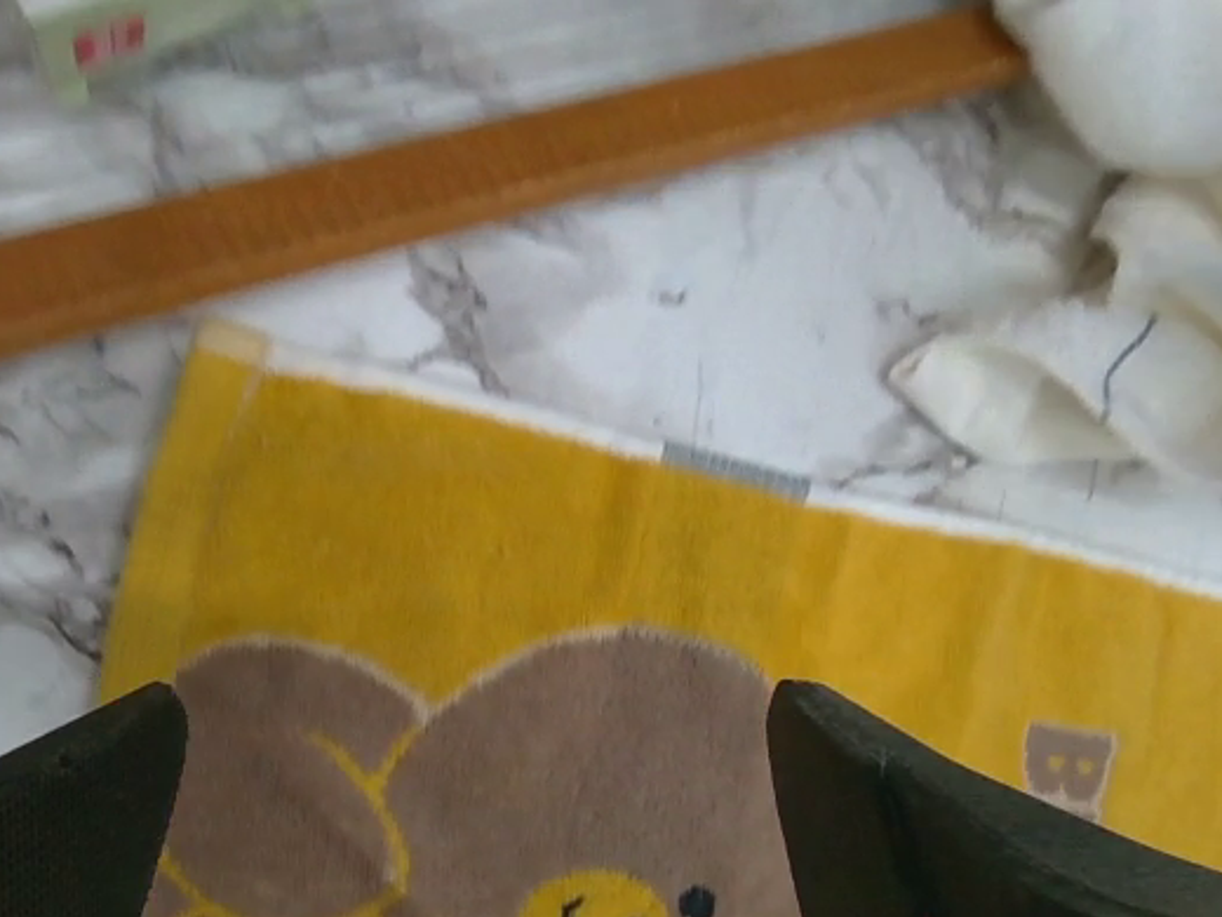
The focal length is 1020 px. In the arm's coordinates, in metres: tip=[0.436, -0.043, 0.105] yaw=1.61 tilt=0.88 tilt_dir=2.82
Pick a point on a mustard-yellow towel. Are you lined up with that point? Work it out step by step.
Mustard-yellow towel: at (475, 600)
Where the gripper would land if it went straight down: (333, 635)
Gap right in the picture ≈ 0.034 m
Gap up in the picture ≈ 0.007 m
Picture right, in the arm's axes = (cos(yaw), sin(yaw)) = (cos(1.61), sin(1.61)) = (-0.039, 0.999)
Picture up, in the arm's axes = (-sin(yaw), cos(yaw)) = (-0.999, -0.039)
Move = gap right · picture right + gap up · picture up = 0.034 · (-0.039, 0.999) + 0.007 · (-0.999, -0.039) = (-0.008, 0.034) m
Target = tip + move = (0.436, -0.043) + (-0.008, 0.034) = (0.428, -0.009) m
Distance to move = √((-0.008)² + 0.034²) = 0.035 m
Lined up (within 0.02 m)? 0.035 ≥ 0.02, so no
